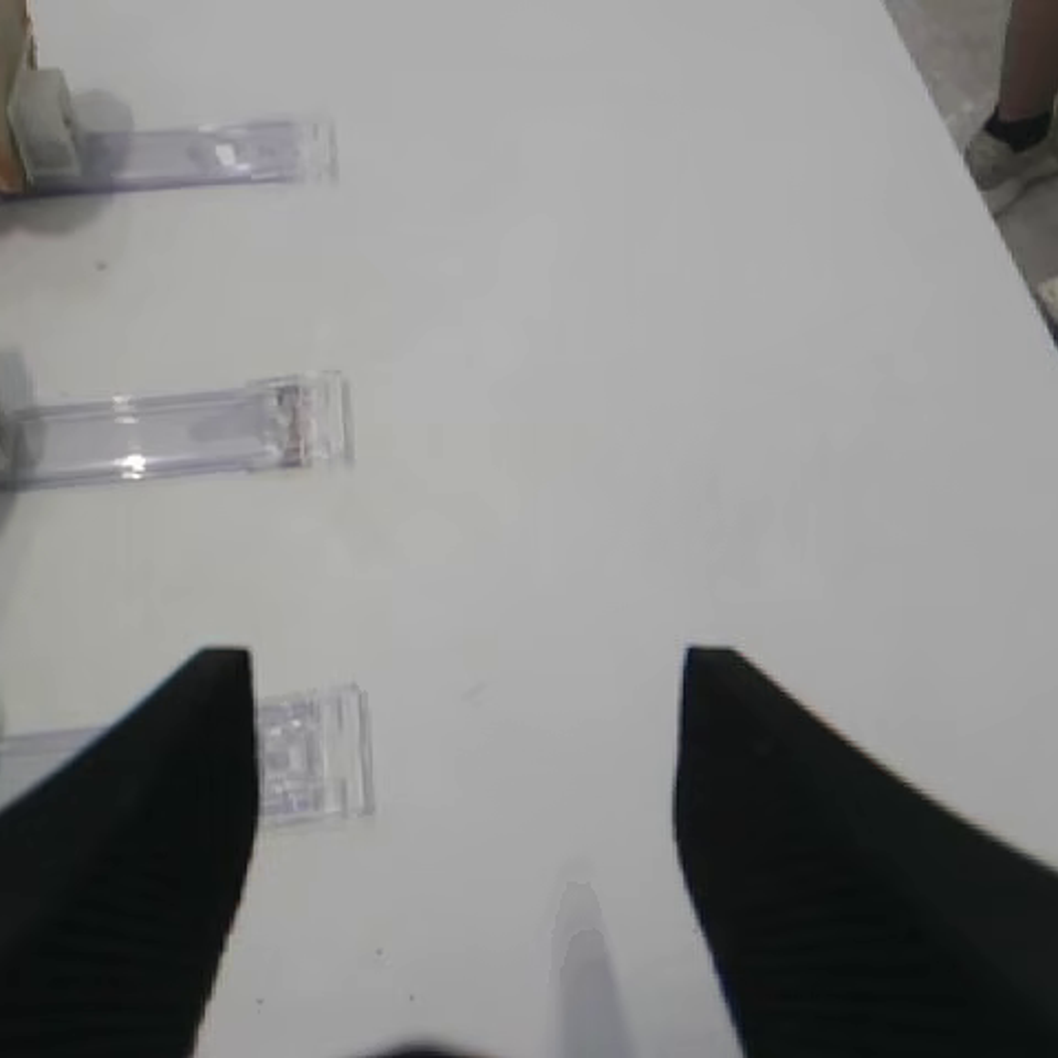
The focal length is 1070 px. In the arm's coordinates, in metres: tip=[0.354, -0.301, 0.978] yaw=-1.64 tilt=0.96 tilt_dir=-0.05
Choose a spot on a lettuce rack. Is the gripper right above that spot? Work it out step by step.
Lettuce rack: at (307, 754)
Going straight down, the gripper lands at: (477, 1001)
Error right in the image ~ -0.052 m
Error up in the image ~ 0.068 m
Image right, in the arm's axes = (cos(yaw), sin(yaw)) = (cos(-1.64), sin(-1.64)) = (-0.069, -0.998)
Image up, in the arm's axes = (-sin(yaw), cos(yaw)) = (0.998, -0.069)
Move = error right * image right + error up * image up = -0.052 * (-0.069, -0.998) + 0.068 * (0.998, -0.069) = (0.071, 0.047) m
Goal = tip + move = (0.354, -0.301) + (0.071, 0.047) = (0.425, -0.254) m
Distance to move = sqrt(0.071**2 + 0.047**2) = 0.085 m
Lined up (within 0.02 m)? 0.085 >= 0.02, so no
